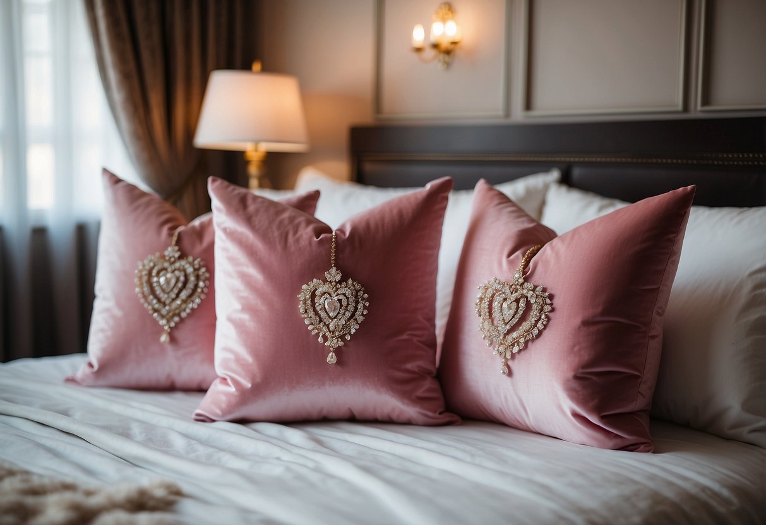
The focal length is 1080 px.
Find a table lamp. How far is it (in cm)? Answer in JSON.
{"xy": [252, 117], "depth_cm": 309.4}
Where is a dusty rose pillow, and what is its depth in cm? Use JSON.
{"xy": [580, 326], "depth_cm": 189.6}
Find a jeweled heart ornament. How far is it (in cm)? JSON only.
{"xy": [333, 306], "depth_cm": 201.2}
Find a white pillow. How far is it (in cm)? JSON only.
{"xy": [453, 216], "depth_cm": 242.8}
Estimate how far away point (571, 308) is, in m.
1.909
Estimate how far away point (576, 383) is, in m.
1.880
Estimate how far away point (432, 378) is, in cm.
208.1
